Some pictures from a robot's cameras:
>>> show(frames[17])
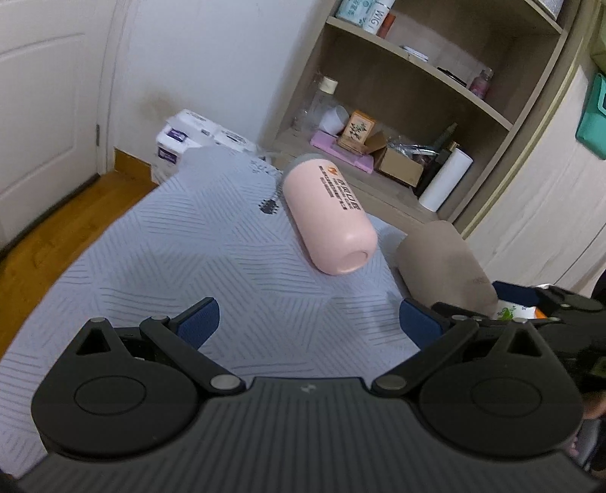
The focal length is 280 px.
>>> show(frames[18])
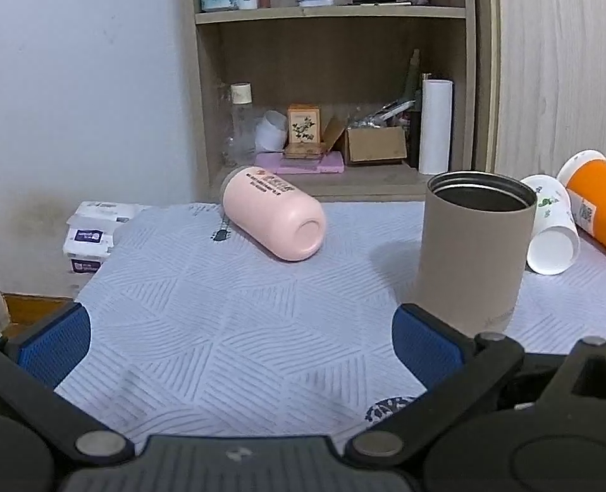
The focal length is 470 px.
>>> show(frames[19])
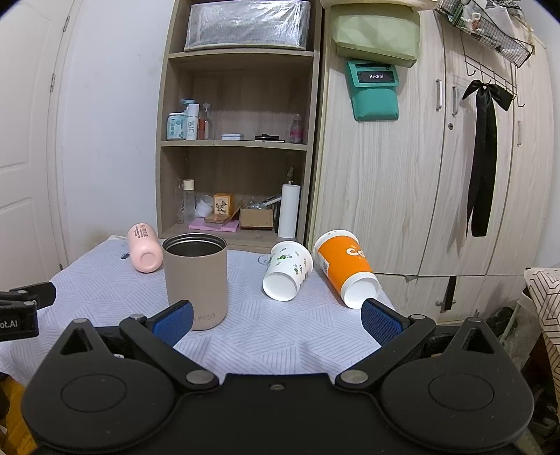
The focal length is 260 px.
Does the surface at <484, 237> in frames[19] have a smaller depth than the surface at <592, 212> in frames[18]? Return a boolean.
False
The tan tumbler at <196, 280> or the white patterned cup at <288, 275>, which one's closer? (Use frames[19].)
The tan tumbler.
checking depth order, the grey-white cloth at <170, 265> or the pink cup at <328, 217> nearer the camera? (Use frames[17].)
The grey-white cloth.
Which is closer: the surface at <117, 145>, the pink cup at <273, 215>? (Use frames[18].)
The pink cup at <273, 215>.
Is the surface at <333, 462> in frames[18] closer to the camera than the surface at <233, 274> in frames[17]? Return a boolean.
True
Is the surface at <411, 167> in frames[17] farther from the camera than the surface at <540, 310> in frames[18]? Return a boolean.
True
